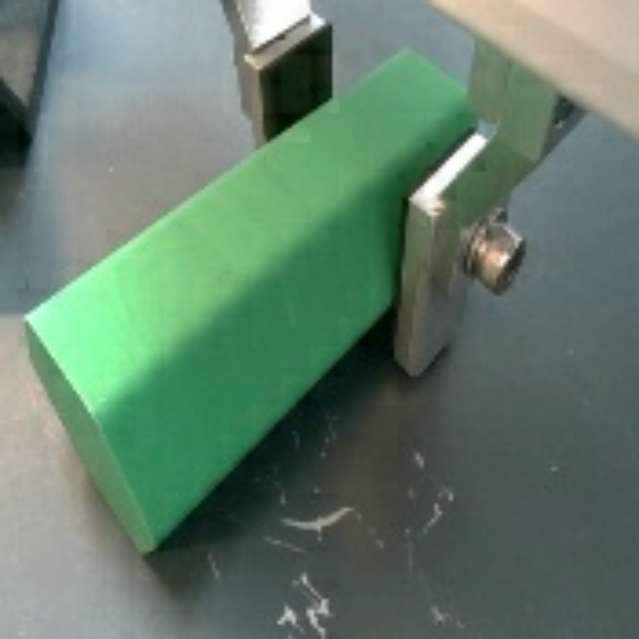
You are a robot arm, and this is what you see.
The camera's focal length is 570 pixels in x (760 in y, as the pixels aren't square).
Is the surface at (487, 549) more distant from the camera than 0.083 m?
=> yes
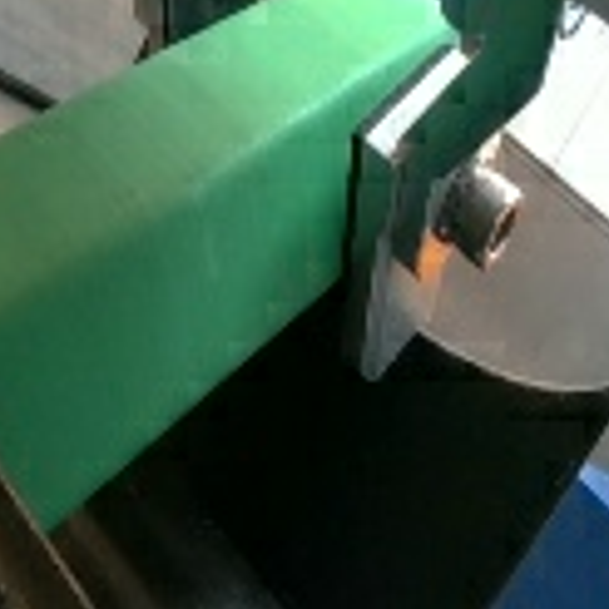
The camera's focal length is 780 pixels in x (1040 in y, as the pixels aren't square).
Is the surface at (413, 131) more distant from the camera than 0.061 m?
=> yes
